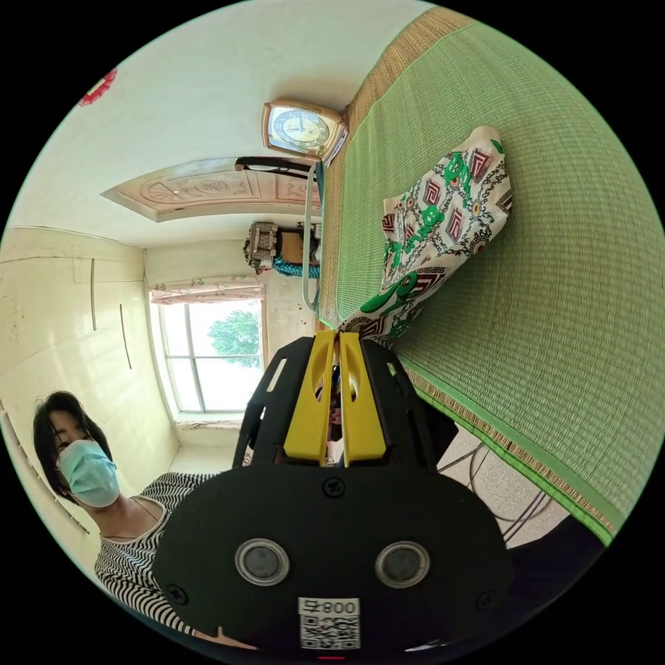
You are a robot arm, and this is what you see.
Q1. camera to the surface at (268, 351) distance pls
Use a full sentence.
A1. The photo places the surface at (268, 351) at a depth of 3.17 metres.

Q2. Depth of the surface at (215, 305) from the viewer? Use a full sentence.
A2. The depth of the surface at (215, 305) is 2.86 metres.

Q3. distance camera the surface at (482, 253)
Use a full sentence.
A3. From the lens, the surface at (482, 253) is about 0.18 metres away.

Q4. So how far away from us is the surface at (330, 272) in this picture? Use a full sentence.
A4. From the viewpoint of this photo, the surface at (330, 272) is 0.87 metres away.

